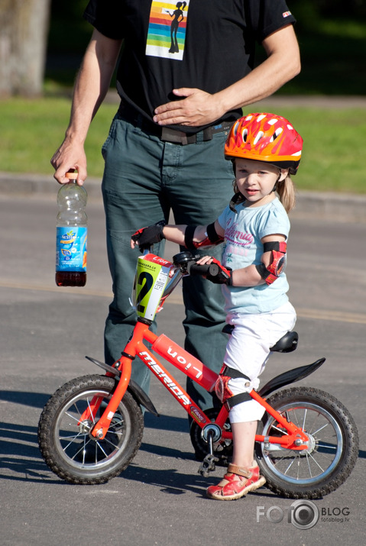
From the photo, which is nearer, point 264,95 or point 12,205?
point 264,95

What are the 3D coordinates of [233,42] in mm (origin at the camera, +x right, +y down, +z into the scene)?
(220, -1006, 8102)

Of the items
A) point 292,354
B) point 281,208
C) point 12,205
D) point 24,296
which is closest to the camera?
point 281,208

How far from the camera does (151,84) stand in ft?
26.6

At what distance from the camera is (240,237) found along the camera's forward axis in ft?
24.6

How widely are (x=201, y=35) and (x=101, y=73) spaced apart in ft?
2.38

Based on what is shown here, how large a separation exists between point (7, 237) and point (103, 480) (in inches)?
453

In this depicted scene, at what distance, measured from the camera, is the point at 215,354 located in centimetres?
855

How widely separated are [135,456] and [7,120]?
2578cm

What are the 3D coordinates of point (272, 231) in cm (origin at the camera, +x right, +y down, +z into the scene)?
(35, -17, 732)

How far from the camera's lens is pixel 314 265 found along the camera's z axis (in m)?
17.6

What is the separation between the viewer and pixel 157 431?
30.7 ft

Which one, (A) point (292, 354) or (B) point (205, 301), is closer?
(B) point (205, 301)

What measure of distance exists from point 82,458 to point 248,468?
0.77 meters

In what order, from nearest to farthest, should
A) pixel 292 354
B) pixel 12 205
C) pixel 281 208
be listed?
pixel 281 208 < pixel 292 354 < pixel 12 205

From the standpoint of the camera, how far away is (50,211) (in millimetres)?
22578

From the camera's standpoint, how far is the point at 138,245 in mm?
7633

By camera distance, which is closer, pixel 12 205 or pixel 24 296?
pixel 24 296

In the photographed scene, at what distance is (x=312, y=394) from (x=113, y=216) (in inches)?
54.2

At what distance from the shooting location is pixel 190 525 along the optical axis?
279 inches

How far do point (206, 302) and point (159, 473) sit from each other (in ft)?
2.67

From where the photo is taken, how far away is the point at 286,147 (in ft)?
24.2

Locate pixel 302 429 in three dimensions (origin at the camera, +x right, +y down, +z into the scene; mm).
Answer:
(504, 659, 7816)
